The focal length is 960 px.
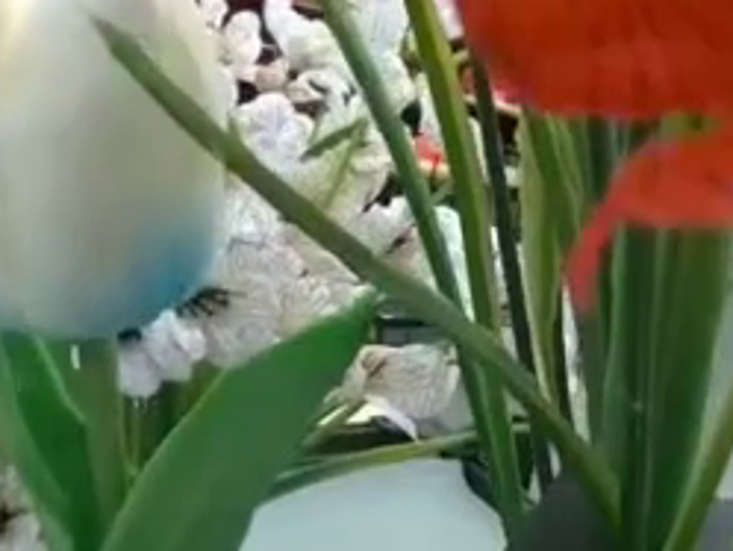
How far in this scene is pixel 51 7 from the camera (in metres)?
0.100

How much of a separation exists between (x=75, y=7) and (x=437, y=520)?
2.033 feet

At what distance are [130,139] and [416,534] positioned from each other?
586 millimetres

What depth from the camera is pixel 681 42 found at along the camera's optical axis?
0.212ft

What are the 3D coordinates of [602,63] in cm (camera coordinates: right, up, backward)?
(1.7, 1.5, -6.7)

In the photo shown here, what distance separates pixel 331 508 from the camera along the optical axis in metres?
0.672

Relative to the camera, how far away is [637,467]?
82 millimetres

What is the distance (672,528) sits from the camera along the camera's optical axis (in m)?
0.080

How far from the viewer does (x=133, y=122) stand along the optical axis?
10.3 centimetres

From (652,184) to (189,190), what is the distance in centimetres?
5.7

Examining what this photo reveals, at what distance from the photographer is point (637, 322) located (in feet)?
0.261

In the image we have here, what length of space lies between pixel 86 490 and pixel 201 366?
64 mm

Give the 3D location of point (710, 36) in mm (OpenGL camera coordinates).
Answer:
(24, 17, -64)

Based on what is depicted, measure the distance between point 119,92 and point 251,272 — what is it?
4.15 inches

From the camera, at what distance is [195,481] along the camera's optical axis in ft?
0.402

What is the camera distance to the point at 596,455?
0.086m

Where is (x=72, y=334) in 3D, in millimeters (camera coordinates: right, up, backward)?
(-32, -7, -112)
